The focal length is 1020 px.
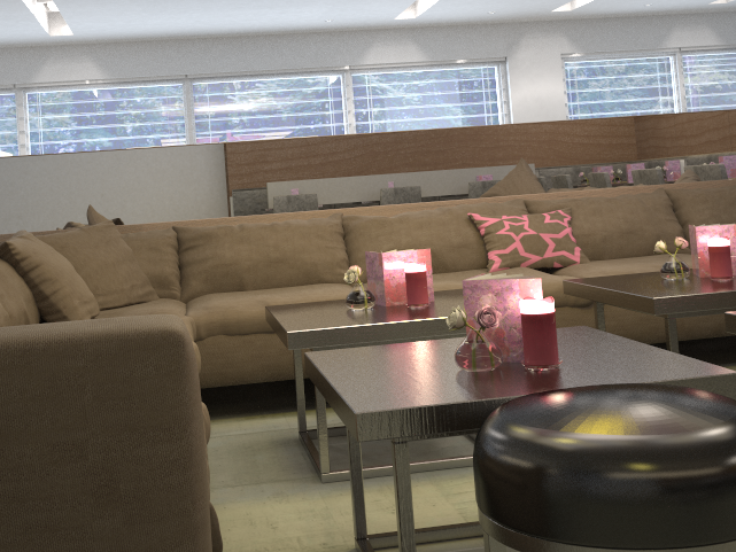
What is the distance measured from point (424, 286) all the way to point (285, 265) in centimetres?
116

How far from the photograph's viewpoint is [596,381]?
177 cm

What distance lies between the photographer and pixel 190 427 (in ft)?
3.93

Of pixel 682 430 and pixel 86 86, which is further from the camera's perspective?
pixel 86 86

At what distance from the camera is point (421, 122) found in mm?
11214

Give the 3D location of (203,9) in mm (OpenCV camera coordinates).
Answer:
(-1490, -2407, 8954)

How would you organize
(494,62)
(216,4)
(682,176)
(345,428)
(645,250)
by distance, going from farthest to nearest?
(494,62), (216,4), (682,176), (645,250), (345,428)

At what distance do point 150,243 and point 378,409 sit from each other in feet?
8.25

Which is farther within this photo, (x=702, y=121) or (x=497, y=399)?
(x=702, y=121)

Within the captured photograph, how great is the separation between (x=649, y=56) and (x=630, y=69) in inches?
10.2

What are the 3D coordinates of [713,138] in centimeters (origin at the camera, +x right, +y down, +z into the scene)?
(159, -64, 471)

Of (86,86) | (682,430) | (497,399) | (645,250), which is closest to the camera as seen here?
(682,430)

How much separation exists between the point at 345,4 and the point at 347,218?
5.50 meters

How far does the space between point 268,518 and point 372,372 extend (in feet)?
2.27

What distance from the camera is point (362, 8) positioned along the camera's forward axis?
954cm

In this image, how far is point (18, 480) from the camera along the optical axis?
1.14m

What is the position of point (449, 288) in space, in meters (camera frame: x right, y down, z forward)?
(0.29, 0.04, 3.69)

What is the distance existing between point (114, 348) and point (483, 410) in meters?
0.72

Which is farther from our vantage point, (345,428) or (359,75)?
(359,75)

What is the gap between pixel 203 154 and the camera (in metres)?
4.29

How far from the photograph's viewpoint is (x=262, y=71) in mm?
10720

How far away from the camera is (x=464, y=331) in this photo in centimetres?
273

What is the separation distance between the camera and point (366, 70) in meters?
11.0
